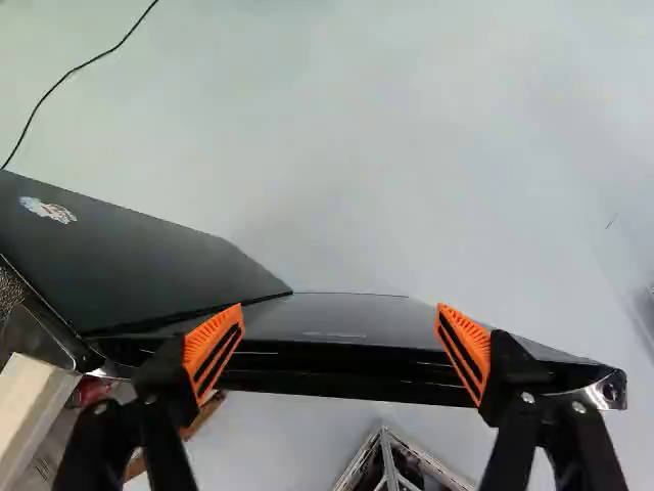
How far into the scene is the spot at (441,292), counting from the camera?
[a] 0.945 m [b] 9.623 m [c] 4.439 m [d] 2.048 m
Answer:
a
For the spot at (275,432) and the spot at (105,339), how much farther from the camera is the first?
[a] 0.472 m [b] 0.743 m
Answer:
b
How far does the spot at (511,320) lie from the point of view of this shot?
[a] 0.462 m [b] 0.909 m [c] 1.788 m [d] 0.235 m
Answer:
b
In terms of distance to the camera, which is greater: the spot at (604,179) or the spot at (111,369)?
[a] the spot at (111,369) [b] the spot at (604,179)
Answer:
b
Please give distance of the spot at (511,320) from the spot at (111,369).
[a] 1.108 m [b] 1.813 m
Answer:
a
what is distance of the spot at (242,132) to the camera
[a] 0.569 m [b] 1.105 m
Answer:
b
